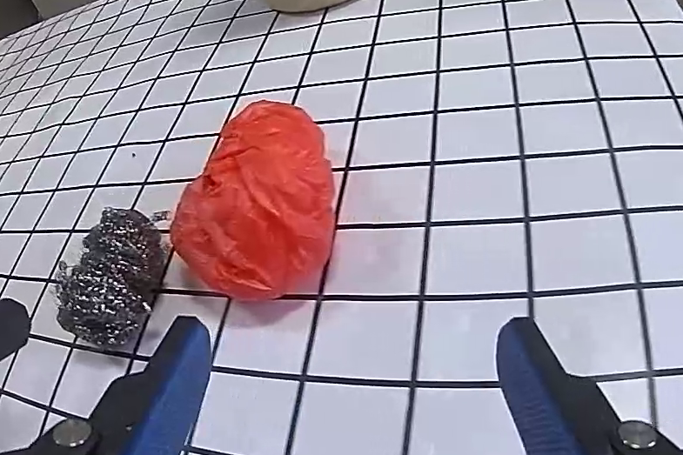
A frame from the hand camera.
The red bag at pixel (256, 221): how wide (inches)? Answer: 2.6 in
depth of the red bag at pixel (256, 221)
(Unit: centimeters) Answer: 21.7 cm
